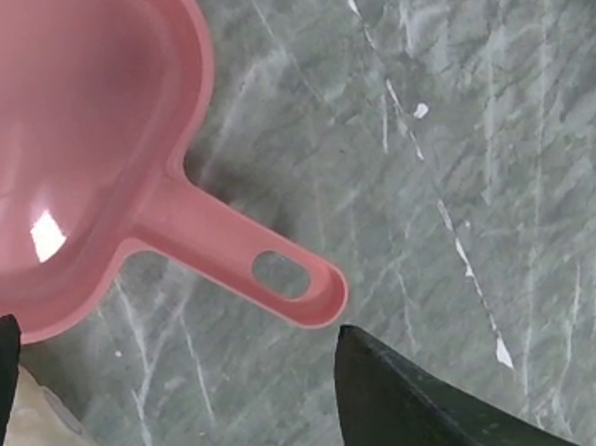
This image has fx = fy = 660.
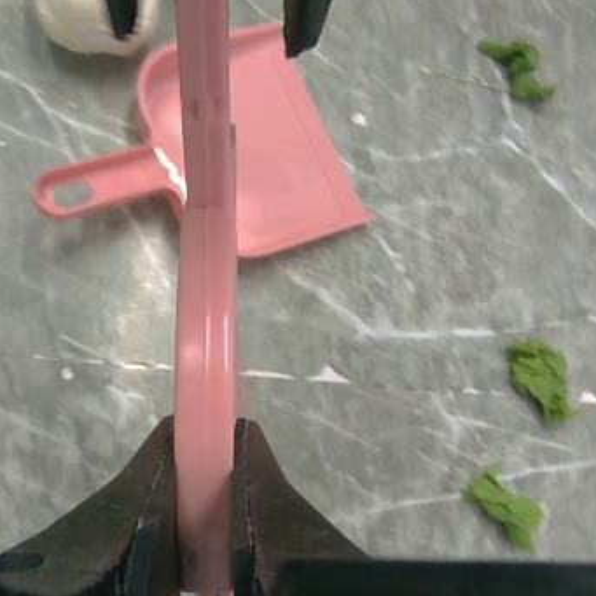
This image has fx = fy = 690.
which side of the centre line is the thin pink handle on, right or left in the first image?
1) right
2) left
2

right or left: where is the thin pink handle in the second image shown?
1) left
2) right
1

